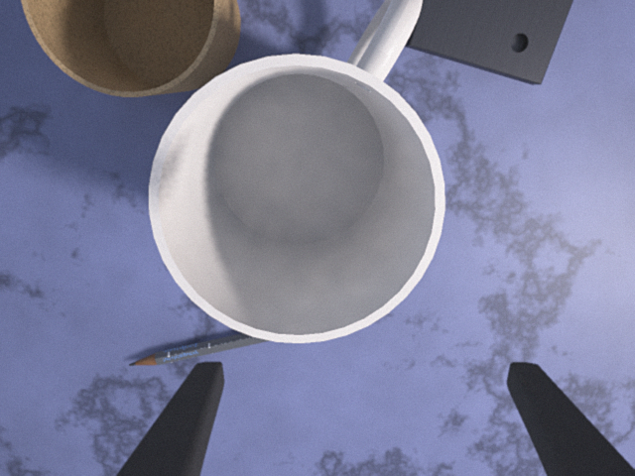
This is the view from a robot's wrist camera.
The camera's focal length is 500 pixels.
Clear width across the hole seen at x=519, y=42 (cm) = 0.8 cm
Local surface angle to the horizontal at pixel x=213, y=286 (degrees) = 90 degrees
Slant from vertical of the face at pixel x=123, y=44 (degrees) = 90 degrees
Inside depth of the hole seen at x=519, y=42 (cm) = 0.5 cm
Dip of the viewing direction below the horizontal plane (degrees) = 73 degrees
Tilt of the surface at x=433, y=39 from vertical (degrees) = 90 degrees
